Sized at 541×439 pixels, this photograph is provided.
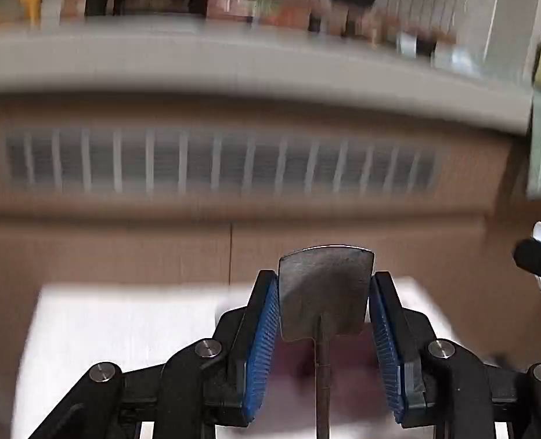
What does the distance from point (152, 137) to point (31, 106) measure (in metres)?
0.148

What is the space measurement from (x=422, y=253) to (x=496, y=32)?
2.948 feet

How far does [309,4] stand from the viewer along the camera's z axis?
2.625 feet

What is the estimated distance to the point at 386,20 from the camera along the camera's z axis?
2.797 ft

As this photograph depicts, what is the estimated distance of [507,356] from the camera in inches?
35.55

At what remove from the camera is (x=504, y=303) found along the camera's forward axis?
722 millimetres

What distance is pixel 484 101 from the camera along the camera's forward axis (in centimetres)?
39.1

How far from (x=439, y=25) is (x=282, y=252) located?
0.899 meters

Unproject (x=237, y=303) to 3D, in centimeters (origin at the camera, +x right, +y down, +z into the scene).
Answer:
(-4.6, 11.1, 46.8)

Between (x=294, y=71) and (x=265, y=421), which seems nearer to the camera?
(x=265, y=421)

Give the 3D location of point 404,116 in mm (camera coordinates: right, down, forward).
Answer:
(166, -129, 410)

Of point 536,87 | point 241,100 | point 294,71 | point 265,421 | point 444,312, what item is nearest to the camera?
point 265,421

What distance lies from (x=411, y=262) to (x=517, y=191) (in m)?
0.246

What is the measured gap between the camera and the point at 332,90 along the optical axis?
1.143 feet

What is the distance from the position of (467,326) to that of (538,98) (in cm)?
54.9

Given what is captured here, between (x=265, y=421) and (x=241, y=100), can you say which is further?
(x=241, y=100)

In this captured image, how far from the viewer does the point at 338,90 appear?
35.0cm

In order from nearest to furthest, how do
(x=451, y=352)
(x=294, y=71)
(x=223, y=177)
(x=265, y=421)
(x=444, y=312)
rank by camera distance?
(x=451, y=352), (x=265, y=421), (x=294, y=71), (x=223, y=177), (x=444, y=312)

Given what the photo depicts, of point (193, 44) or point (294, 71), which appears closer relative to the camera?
point (193, 44)

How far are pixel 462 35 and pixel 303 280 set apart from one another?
1.155 m

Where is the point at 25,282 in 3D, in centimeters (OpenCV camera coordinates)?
(-34.9, 9.5, 41.2)

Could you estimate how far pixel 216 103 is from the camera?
0.357 m

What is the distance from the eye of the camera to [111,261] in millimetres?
428
